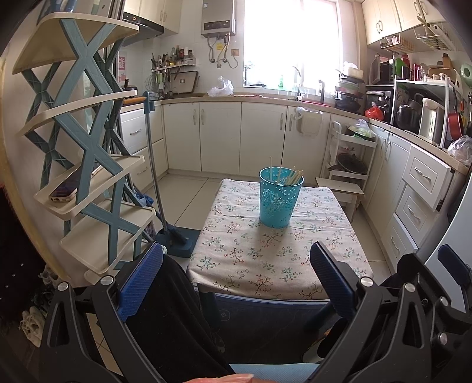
blue-and-cream tiered shelf position in the image: column 88, row 153
teal perforated holder pixel: column 280, row 196
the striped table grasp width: no striped table in view
